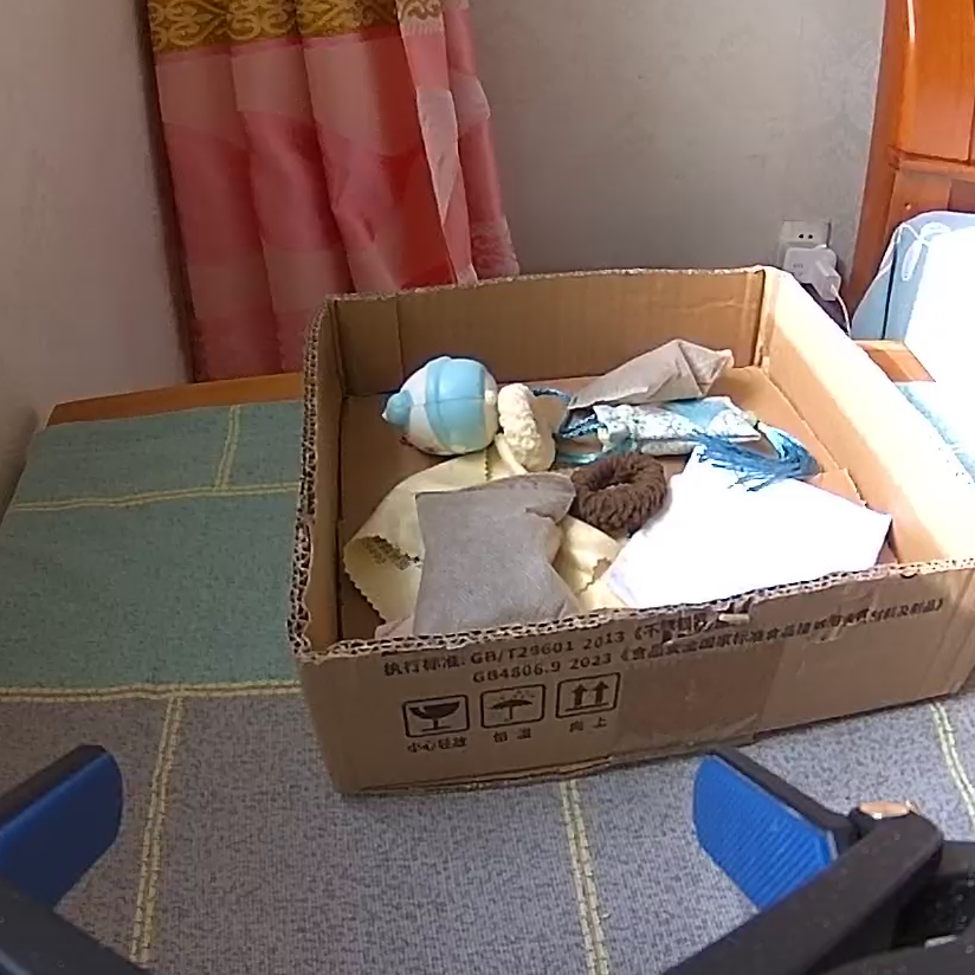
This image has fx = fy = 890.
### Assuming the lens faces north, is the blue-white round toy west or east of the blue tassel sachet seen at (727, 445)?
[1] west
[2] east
[1] west

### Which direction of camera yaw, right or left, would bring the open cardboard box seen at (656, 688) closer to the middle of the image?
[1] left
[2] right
[2] right

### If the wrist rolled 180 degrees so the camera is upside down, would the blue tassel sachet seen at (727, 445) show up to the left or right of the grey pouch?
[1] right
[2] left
[2] left

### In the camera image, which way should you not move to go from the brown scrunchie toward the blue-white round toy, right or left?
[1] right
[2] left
[1] right

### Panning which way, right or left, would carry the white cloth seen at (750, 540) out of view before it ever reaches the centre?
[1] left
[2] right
[1] left

